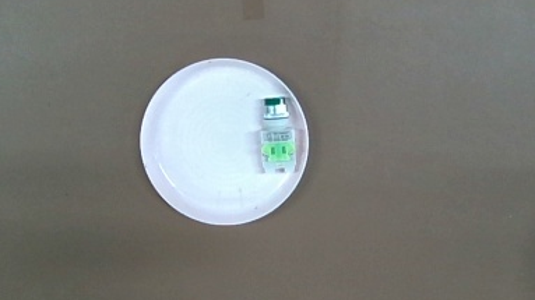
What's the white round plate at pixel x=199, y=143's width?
Somewhere near 0.19 m.

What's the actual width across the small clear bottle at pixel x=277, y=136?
Around 0.04 m, I'd say.

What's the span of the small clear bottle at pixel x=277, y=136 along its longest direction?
Roughly 0.08 m.

